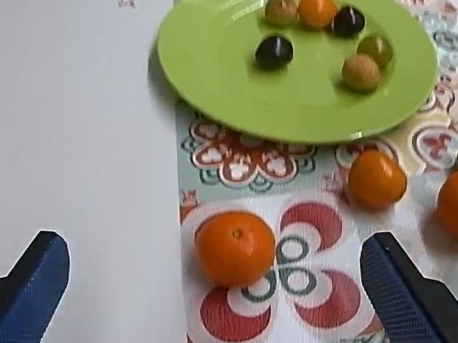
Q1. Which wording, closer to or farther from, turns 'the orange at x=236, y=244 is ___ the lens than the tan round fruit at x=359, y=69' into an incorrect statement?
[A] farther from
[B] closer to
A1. A

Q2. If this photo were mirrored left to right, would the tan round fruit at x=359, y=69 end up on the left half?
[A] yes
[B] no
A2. A

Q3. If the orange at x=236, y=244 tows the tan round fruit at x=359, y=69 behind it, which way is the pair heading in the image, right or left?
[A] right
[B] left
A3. B

